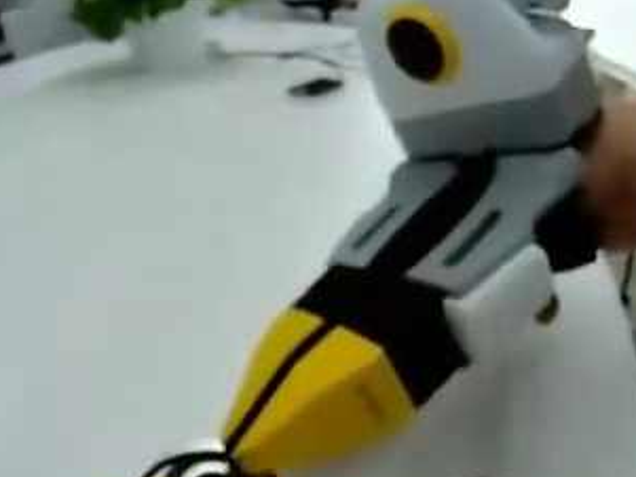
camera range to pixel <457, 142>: 160 mm
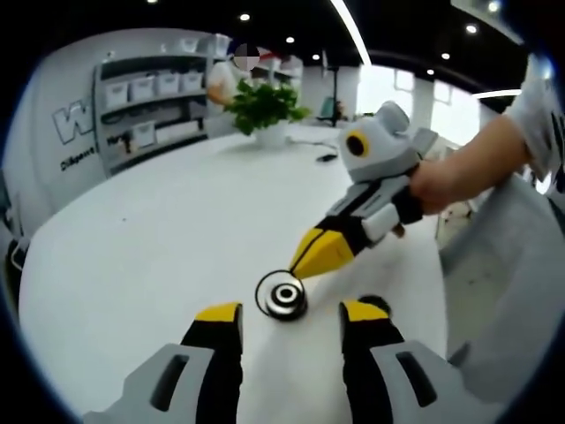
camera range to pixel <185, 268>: 218 mm
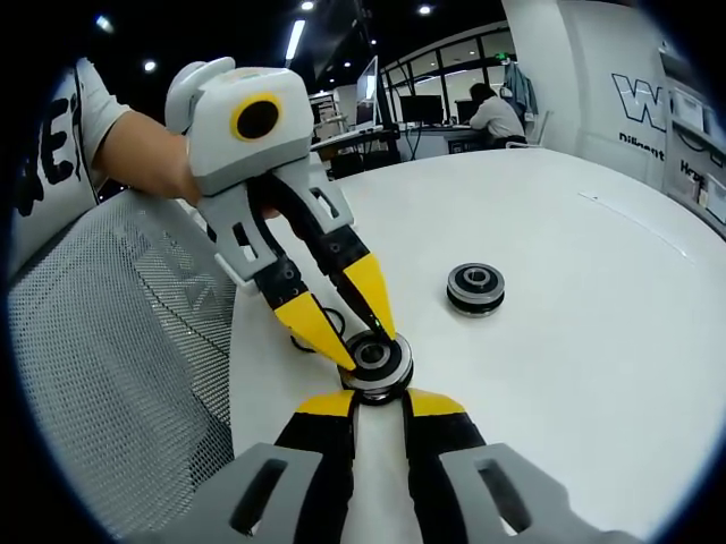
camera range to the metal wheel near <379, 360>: 122 mm
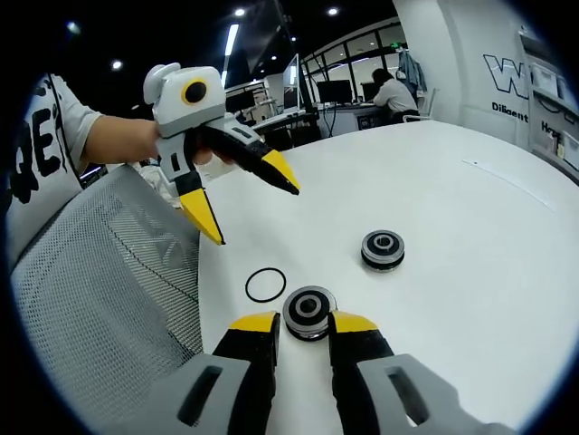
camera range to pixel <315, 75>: 3815 mm
